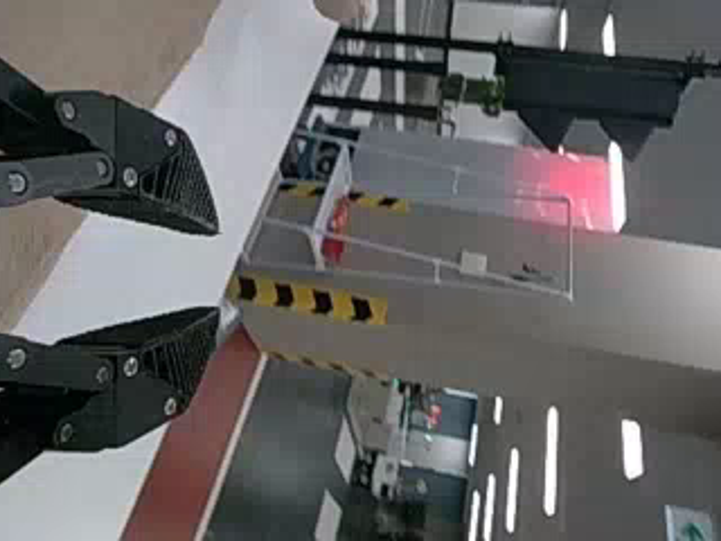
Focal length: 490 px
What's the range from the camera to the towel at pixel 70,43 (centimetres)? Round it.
32 cm
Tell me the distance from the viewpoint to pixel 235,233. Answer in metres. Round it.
0.59 m
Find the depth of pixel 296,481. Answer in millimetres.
4684 mm
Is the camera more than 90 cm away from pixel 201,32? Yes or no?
No
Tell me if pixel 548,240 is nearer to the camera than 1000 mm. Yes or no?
No
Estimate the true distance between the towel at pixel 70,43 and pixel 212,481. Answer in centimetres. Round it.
279 cm
